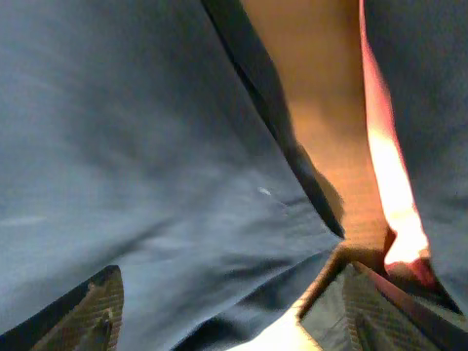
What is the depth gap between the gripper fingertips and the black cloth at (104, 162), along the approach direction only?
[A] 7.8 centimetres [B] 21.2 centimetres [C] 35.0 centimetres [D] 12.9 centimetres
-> A
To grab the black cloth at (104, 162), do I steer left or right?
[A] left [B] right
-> A
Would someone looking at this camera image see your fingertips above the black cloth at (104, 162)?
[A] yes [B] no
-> B
